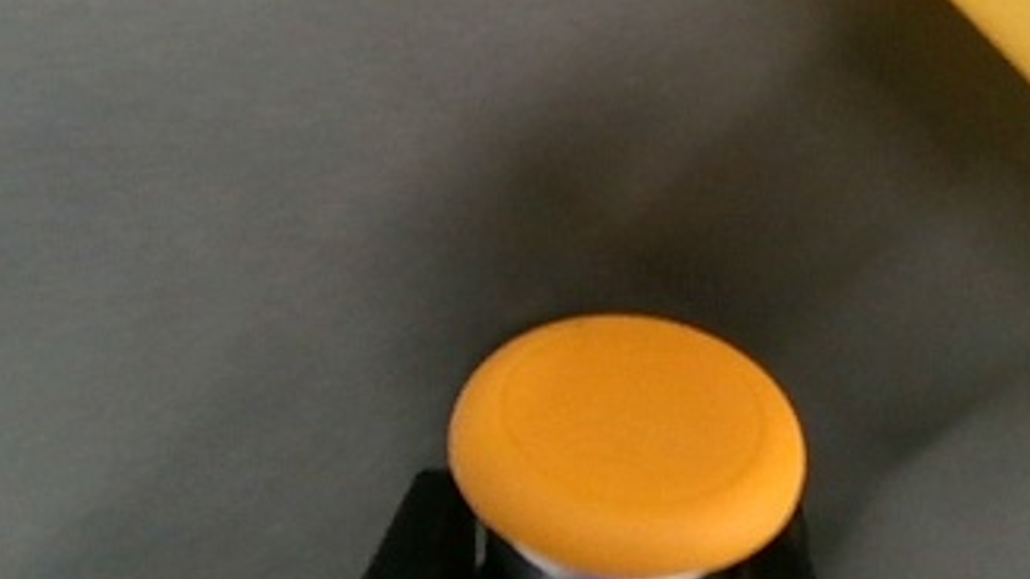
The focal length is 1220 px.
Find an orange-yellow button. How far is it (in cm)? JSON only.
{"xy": [625, 445], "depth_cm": 12.7}
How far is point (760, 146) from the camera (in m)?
0.148
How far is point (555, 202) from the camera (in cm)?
14.7
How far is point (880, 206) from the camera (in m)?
0.153
